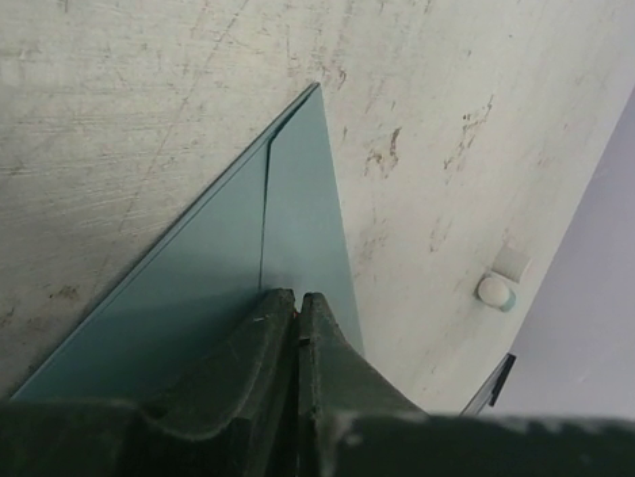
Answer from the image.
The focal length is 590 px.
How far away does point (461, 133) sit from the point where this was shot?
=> About 218 millimeters.
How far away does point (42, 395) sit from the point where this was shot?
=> About 98 millimeters.
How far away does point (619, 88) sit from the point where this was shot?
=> About 539 millimeters.
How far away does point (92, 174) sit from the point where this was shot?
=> About 87 millimeters.
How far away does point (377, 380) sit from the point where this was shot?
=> About 89 millimeters.
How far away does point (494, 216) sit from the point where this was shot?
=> About 330 millimeters.
